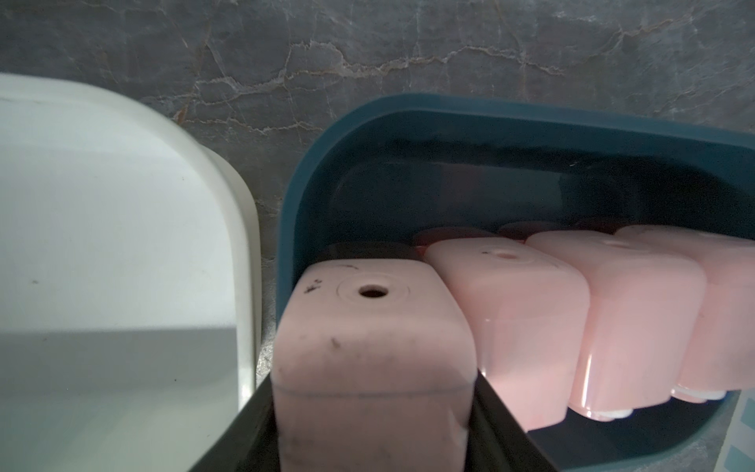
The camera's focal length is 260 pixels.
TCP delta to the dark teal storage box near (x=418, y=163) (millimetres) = right by 26, up by 50, forward by 96
